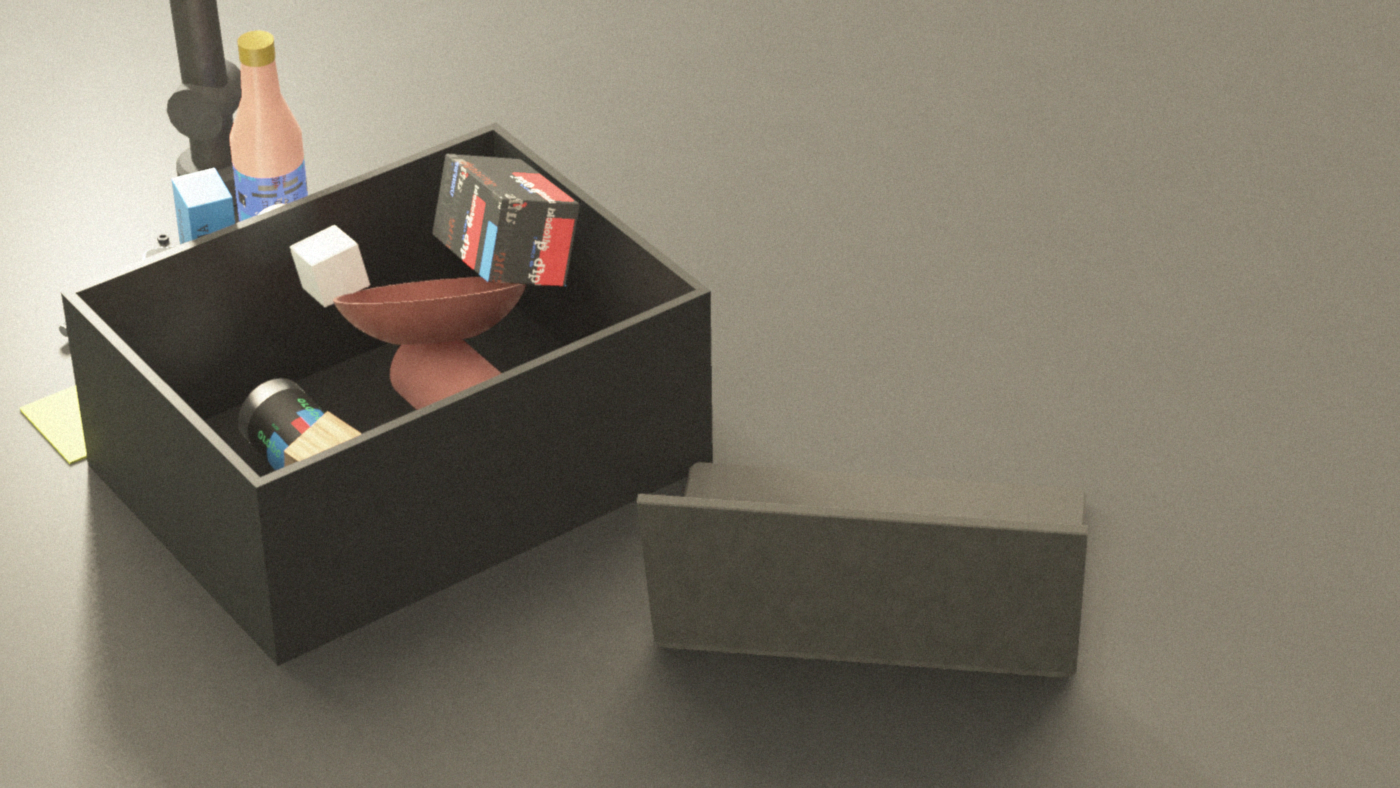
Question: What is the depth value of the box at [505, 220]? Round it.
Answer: 2.6 m.

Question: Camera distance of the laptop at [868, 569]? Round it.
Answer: 2.4 m.

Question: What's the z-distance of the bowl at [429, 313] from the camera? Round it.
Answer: 2.5 m.

